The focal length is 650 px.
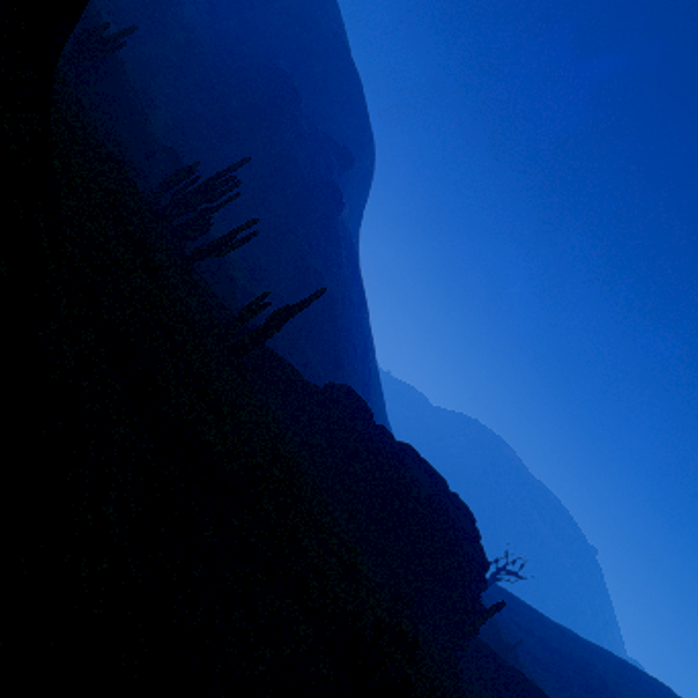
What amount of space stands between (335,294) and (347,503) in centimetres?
4786

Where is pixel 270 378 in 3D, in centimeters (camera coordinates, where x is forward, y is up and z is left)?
(3042, -122, 357)

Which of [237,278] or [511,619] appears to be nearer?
[237,278]

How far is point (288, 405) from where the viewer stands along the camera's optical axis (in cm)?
3187

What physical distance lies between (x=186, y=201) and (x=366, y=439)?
1532cm

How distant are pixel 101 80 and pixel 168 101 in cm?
2214

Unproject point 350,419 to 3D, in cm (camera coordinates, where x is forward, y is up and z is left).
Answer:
(3515, -352, -5)

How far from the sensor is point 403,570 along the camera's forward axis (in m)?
29.7

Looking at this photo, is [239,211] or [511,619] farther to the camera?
[511,619]

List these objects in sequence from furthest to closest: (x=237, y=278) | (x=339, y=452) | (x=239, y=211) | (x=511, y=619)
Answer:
(x=511, y=619) → (x=239, y=211) → (x=237, y=278) → (x=339, y=452)

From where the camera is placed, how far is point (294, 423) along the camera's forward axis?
99.8ft

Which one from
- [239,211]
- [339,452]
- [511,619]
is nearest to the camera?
[339,452]

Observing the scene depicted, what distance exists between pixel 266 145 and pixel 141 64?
16.5m

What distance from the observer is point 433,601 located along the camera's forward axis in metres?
31.1

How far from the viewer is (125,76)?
4500cm

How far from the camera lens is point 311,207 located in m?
76.2

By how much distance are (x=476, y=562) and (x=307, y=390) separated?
39.1 feet

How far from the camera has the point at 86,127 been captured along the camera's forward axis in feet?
77.7

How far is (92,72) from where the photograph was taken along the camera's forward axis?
39077 mm

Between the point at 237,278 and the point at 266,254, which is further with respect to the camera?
the point at 266,254

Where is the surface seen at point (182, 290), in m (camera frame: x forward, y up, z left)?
(19.88, 1.80, 5.03)

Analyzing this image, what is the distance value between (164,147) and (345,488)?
31.6 meters

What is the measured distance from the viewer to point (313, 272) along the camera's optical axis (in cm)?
6923
